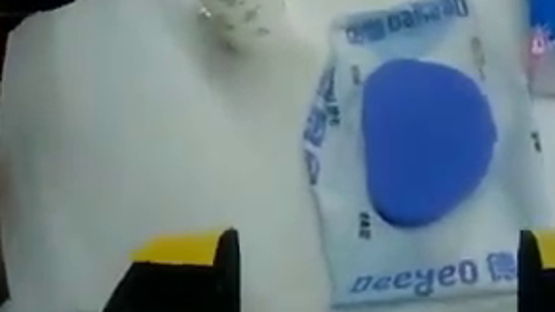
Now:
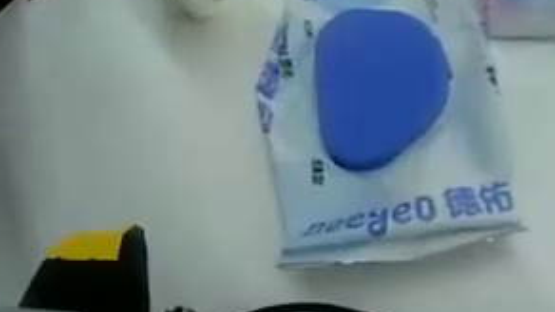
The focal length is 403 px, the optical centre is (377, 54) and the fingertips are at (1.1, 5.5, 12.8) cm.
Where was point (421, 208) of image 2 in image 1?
[465, 272]
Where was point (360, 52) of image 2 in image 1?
[408, 106]
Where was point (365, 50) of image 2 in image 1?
[413, 104]
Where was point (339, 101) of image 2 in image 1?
[386, 156]
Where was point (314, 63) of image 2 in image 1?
[361, 113]
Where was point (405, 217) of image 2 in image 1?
[450, 280]
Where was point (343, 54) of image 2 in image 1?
[391, 106]
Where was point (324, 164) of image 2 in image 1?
[370, 218]
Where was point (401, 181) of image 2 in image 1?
[447, 242]
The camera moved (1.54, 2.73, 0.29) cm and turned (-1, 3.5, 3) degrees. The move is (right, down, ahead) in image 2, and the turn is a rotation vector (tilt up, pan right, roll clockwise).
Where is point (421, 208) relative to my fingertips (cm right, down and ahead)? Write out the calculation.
Same point in image 1: (465, 272)
Lens distortion: too large to triangulate
Depth: about 15.2 cm
Right of the camera: about 1.8 cm
Down from the camera: about 6.2 cm
From the fingertips = (right, down, depth) - fingertips = (1.8, 6.2, 15.2) - (1.1, 5.5, 12.8) = (0.7, 0.7, 2.4) cm
Between the fingers? no
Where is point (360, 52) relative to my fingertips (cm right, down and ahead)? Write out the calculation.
Same point in image 1: (408, 106)
Lens distortion: small
Corrected for the turn = (408, 106) rotated by (1, -3.5, -3) degrees = (386, 98)
Disparity in y = 98 - 52 = 46 px
Pixels from centre = 98 - 54 = 44 px
Depth = (focal length * move down - pixels from centre * move ahead) / disparity = (403 * 2.73 - 44 * 0.29) / 46 = (1100.19 - 12.76) / 46 = 1087.43 / 46 = 23.6 cm
Right of the camera = (x - centre x) * depth / focal length = (360 - 377) * 23.6 / 403 = -1.0 cm
Down from the camera = (y - centre y) * depth / focal length = (52 - 54) * 23.6 / 403 = -0.1 cm
From the fingertips = (right, down, depth) - fingertips = (-1.0, -0.1, 23.6) - (1.1, 5.5, 12.8) = (-2.1, -5.6, 10.8) cm
Between the fingers? no
